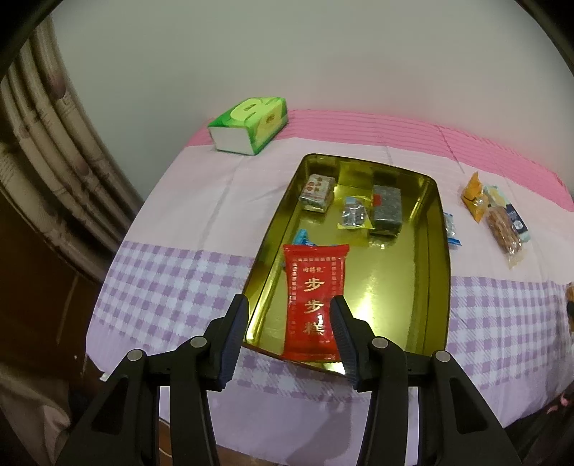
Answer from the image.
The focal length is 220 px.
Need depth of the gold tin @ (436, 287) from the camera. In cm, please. 18.4
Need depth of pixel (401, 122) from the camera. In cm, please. 39.2
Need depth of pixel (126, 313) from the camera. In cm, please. 22.5
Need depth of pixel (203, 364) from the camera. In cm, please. 6.4
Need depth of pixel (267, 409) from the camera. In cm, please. 16.2
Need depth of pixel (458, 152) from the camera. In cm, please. 32.9
